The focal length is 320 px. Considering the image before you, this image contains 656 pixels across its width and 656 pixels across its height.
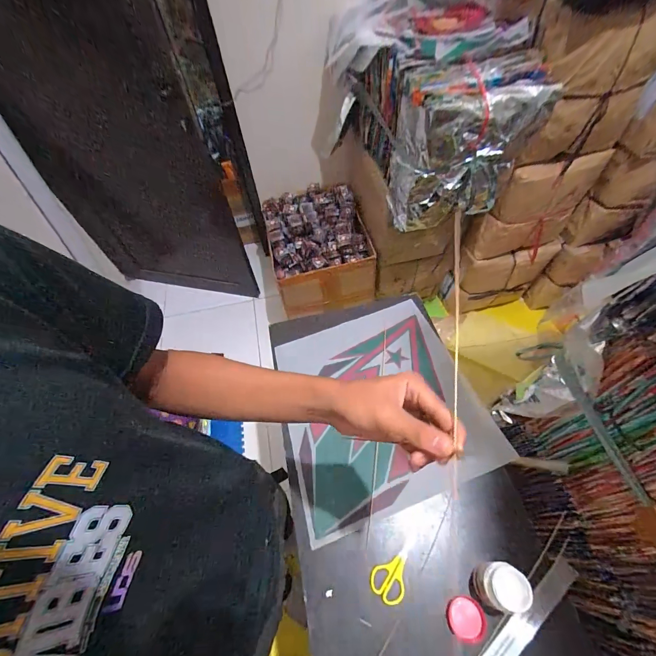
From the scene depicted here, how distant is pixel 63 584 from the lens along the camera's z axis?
17.0 cm

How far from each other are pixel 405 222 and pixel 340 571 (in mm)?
995

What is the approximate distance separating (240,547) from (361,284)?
1.118m

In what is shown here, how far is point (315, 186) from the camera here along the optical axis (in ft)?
5.418

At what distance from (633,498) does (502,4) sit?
1146 millimetres

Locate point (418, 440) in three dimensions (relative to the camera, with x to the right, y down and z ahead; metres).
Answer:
(0.082, 0.101, 0.290)

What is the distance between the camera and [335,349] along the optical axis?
2.786ft

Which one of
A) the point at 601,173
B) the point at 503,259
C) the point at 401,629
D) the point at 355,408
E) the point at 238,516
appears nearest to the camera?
the point at 355,408

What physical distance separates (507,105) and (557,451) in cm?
81.8

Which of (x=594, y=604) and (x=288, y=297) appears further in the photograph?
(x=288, y=297)

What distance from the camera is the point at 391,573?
52.1 cm

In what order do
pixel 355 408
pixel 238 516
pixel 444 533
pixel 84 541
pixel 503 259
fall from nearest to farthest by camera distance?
pixel 84 541 < pixel 355 408 < pixel 238 516 < pixel 444 533 < pixel 503 259

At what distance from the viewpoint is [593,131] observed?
100.2cm

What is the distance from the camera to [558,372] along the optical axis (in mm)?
568

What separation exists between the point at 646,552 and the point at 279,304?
168.2 centimetres

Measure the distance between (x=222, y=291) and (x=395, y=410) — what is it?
1747 millimetres

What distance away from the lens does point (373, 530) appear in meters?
0.556

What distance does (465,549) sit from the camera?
53.3 centimetres

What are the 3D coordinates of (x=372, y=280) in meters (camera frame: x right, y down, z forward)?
(0.188, -0.202, 1.357)

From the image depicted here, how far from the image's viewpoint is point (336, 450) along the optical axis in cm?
85.1

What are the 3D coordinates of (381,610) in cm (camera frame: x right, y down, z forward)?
(8.2, 43.6, 49.6)

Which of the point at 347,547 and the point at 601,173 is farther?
the point at 601,173

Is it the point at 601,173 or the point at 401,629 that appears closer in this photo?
the point at 401,629
